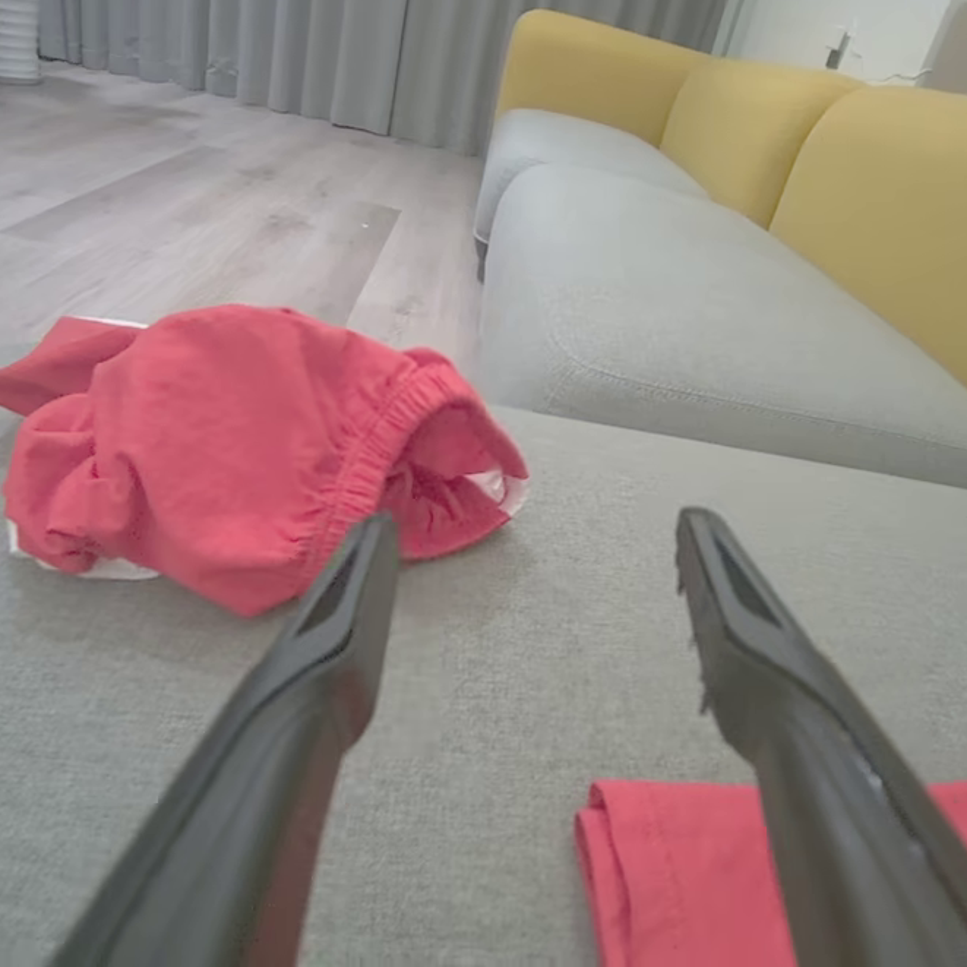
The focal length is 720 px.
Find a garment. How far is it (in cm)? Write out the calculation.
Location: (230, 427)
Edges: (7, 477), (509, 440)
Apparent size = sqrt((509 - 7)^2 + (477 - 440)^2) = 503 px
Real size: about 18.1 cm
Depth = focal length * real size / apparent size = 720 * 18.1 / 503 = 25.9 cm
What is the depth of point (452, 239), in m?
2.13
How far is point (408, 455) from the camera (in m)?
0.29
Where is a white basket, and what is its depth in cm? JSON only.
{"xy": [9, 57], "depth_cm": 254.2}
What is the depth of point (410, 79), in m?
3.34
